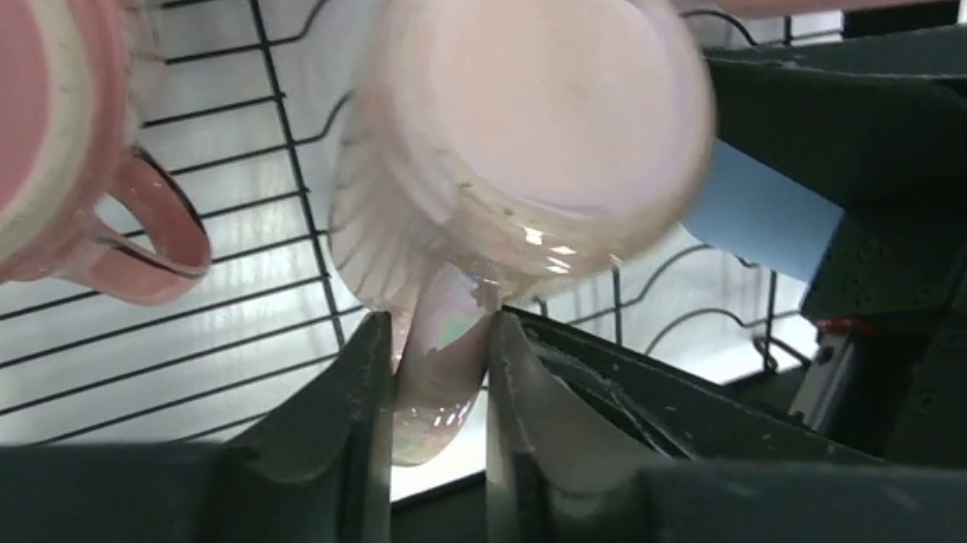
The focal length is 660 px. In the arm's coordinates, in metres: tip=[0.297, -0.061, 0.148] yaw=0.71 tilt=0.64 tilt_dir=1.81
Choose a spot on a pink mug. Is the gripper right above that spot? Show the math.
Pink mug: pixel (27, 66)
Where the gripper would land: (439, 330)
Gap right in the image ≈ -0.071 m
Gap up in the image ≈ 0.060 m
Image right, in the arm's axes = (cos(yaw), sin(yaw)) = (cos(0.71), sin(0.71)) = (0.758, 0.652)
Image up, in the arm's axes = (-sin(yaw), cos(yaw)) = (-0.652, 0.758)
Move = gap right · image right + gap up · image up = -0.071 · (0.758, 0.652) + 0.060 · (-0.652, 0.758) = (-0.093, -0.001) m
Target = tip + move = (0.297, -0.061) + (-0.093, -0.001) = (0.204, -0.062) m
Length of the move = √((-0.093)² + (-0.001)²) = 0.093 m
Lined up (within 0.02 m)? 0.093 ≥ 0.02, so no
